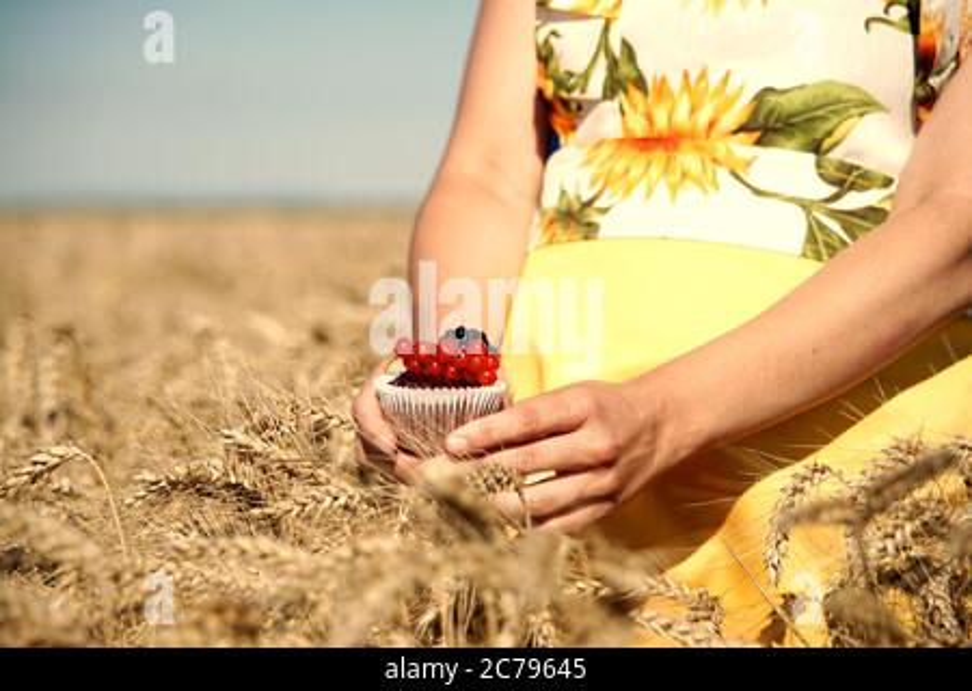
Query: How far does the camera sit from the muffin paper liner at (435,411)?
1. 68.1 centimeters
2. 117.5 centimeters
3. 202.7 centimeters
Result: 2
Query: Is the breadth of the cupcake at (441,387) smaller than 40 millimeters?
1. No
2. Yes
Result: 1
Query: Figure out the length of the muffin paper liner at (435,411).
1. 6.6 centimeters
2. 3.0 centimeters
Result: 1
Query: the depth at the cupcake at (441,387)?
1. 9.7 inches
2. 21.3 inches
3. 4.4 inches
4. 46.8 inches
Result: 4
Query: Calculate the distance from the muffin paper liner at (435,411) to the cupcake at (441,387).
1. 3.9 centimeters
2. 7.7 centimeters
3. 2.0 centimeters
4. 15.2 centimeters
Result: 3
